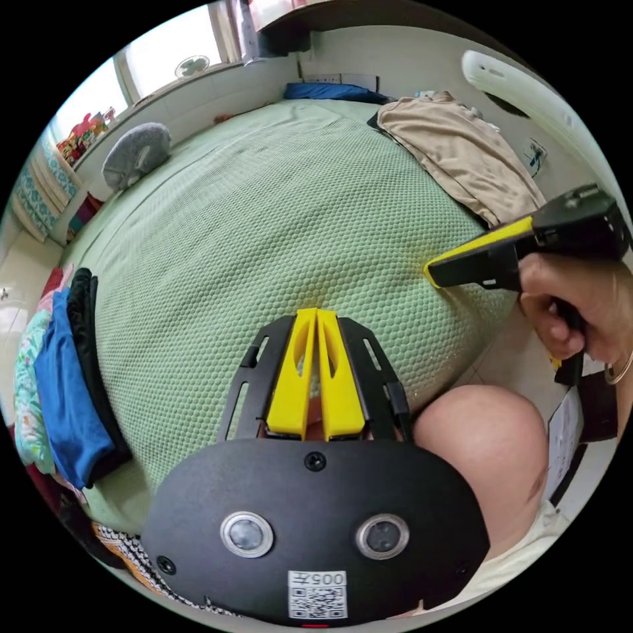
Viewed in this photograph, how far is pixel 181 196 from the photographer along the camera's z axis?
10.58 inches

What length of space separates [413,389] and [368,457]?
0.118m

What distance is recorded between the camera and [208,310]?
18.2cm

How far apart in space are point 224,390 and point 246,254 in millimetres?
149

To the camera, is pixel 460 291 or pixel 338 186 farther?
pixel 338 186

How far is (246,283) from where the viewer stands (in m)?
0.186

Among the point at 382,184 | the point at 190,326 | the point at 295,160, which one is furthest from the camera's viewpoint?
the point at 295,160

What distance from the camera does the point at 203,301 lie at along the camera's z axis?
18.6cm

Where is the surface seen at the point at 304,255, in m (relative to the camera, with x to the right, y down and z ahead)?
(-0.014, -0.068, 0.187)

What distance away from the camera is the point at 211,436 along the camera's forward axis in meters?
0.141

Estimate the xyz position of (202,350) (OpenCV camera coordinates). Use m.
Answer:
(-0.120, 0.031, 0.168)

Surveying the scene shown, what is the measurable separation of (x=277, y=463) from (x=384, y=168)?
36.1cm

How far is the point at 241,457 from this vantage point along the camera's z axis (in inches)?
1.80

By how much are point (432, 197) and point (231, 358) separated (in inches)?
12.82

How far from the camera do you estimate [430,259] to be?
16.9cm

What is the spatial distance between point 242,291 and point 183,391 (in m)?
0.126

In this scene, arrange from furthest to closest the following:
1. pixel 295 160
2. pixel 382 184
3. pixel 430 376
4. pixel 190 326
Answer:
pixel 295 160
pixel 382 184
pixel 190 326
pixel 430 376

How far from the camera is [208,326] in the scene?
0.176m

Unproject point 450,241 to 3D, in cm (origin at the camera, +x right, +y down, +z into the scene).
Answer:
(15.6, -9.3, 17.3)

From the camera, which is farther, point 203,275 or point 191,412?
point 203,275

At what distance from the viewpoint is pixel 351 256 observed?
0.588ft

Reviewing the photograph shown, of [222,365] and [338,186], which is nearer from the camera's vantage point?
[222,365]

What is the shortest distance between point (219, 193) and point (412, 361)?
1.232 feet
